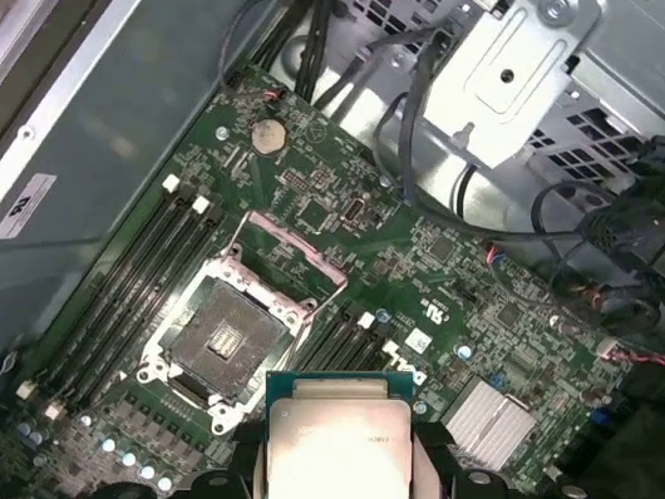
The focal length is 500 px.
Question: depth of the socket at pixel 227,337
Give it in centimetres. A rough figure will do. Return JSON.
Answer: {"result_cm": 30}

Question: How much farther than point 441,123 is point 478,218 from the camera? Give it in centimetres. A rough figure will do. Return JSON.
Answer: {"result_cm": 10}

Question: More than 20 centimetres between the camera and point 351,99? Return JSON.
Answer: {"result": true}

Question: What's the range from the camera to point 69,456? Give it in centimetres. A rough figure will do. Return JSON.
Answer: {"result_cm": 30}

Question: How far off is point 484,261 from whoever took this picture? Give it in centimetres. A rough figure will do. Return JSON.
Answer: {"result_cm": 31}

